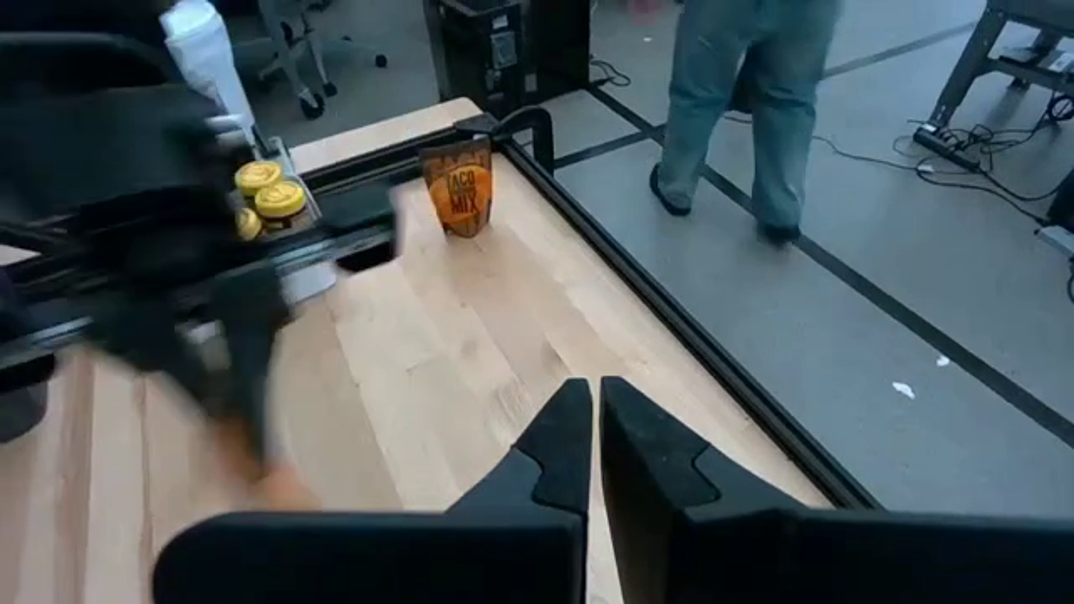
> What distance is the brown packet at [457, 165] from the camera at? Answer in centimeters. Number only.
60.5
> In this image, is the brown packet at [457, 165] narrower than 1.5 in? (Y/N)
N
